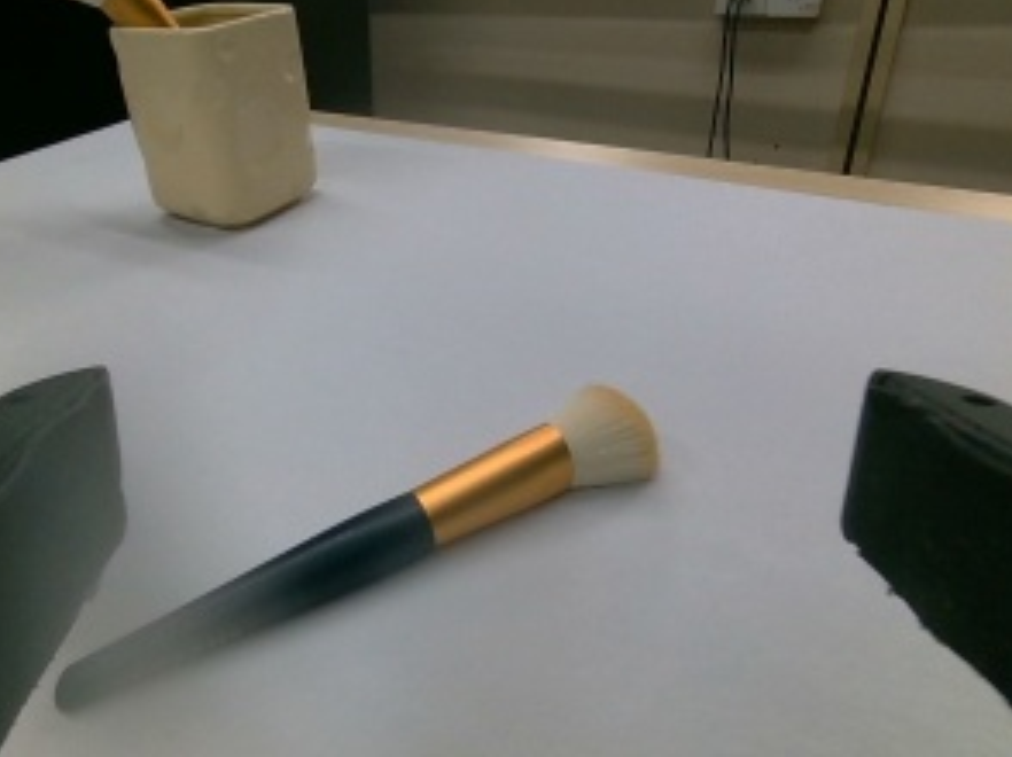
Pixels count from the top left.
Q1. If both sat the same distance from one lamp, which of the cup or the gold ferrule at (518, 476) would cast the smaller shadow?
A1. The gold ferrule.

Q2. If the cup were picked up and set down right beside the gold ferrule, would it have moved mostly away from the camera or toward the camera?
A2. Toward the camera.

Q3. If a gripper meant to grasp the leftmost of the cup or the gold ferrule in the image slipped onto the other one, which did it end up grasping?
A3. The gold ferrule.

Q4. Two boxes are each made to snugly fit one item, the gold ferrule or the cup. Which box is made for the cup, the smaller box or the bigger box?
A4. The bigger box.

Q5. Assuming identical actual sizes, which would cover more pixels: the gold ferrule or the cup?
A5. The gold ferrule.

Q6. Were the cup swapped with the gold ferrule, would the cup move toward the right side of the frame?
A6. Yes.

